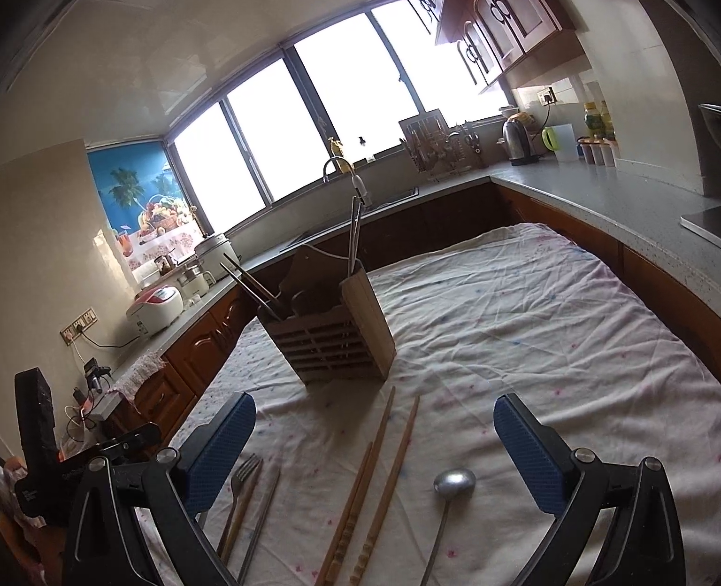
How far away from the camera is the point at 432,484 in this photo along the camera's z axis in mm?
201

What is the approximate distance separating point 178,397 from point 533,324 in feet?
4.091

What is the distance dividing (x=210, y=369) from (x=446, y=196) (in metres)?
1.338

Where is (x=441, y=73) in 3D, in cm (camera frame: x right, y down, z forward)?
(52.6, -152.2, 150.8)

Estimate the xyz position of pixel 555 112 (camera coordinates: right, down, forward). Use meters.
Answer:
(1.011, -0.985, 1.052)

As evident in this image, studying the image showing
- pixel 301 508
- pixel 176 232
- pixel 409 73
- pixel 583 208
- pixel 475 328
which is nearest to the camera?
pixel 301 508

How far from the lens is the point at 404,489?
208mm

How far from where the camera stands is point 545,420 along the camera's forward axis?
0.646 feet

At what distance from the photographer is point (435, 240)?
1316mm

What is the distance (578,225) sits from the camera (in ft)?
1.569

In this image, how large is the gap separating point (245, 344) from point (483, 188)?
44.43 inches

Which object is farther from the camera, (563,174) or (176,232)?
(176,232)

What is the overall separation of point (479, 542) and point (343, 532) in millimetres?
114

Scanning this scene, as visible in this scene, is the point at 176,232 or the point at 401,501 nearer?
the point at 401,501

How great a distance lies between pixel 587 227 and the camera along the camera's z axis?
0.440 m

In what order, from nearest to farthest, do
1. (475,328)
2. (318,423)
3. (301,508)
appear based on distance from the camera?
1. (301,508)
2. (318,423)
3. (475,328)

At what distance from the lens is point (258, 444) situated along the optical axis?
335 millimetres

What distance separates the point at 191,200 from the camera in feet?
7.158

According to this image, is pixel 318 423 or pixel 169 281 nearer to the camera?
pixel 318 423

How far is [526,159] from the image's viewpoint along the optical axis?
108.1 centimetres

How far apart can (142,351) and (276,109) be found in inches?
73.54

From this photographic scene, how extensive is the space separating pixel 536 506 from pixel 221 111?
8.893 feet

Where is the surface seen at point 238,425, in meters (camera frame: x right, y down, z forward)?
(-0.046, 0.048, 0.092)
